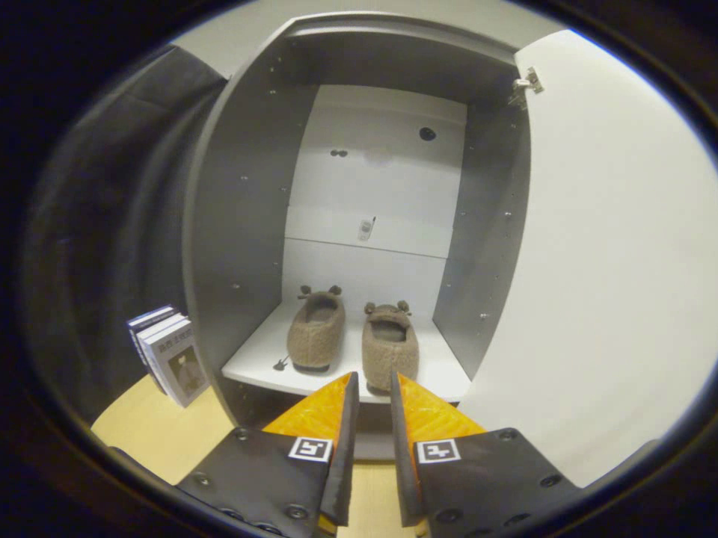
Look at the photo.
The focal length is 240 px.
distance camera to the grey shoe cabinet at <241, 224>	29.2 cm.
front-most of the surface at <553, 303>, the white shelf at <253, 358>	The surface at <553, 303>.
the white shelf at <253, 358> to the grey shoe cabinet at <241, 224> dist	19.9 cm.
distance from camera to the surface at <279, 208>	42.2 cm.
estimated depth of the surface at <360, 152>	45.6 cm.
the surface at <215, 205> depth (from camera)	21.8 cm.
